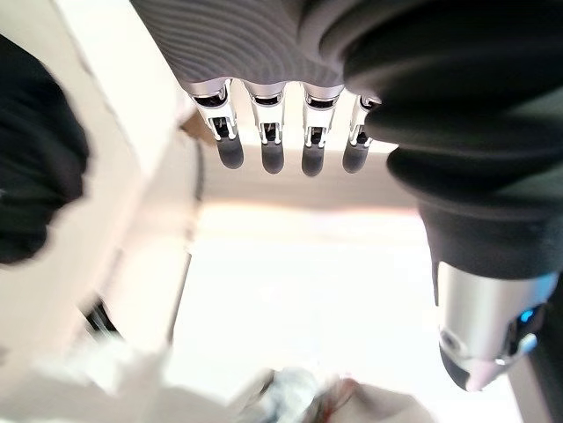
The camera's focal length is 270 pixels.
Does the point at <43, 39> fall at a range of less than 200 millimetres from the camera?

No.

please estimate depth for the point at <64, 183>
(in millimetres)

362 millimetres.

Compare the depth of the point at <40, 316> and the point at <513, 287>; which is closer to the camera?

The point at <513, 287>.

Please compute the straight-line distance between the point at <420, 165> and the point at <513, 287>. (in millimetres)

103 millimetres.

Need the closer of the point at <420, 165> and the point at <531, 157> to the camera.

The point at <531, 157>.

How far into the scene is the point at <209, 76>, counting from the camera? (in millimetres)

90 millimetres.

